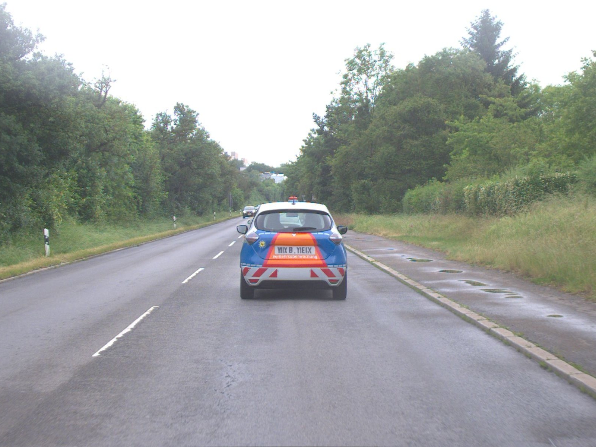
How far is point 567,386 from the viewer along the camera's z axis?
10.9 m

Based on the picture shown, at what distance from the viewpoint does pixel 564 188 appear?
1827 inches

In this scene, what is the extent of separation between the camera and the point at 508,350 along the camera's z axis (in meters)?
13.5

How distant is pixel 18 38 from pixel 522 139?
25170mm

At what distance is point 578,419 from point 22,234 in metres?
36.1

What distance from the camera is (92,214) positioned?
6574 cm

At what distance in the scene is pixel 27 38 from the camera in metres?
45.0

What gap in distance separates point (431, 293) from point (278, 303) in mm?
3492

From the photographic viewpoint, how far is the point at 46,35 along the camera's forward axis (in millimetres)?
45797

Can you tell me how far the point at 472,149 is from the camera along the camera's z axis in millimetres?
66880

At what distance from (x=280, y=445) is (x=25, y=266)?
2537cm

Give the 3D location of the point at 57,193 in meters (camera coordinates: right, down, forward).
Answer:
(-10.41, -1.30, 55.13)

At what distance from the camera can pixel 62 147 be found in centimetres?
4655

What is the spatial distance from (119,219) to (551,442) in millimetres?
67961

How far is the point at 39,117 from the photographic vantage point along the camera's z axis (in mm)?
44539

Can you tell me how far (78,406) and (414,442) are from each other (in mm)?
2771

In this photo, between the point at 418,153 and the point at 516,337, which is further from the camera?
the point at 418,153

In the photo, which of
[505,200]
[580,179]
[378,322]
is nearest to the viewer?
[378,322]

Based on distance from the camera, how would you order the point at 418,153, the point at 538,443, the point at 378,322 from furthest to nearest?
1. the point at 418,153
2. the point at 378,322
3. the point at 538,443

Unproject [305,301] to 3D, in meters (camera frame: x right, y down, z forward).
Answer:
(0.11, 1.20, 19.89)

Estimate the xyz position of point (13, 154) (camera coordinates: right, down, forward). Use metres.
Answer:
(-9.66, -2.33, 43.32)

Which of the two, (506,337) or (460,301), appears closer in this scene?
(506,337)

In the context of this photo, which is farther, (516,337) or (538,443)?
(516,337)
